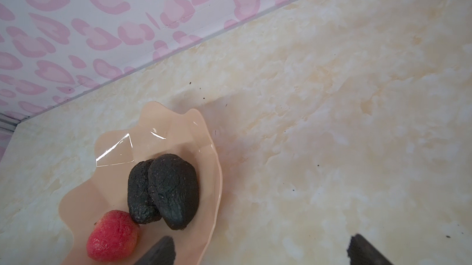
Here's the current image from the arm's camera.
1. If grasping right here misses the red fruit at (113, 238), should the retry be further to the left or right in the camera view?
left
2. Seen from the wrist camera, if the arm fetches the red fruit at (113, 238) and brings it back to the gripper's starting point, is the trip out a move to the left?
yes
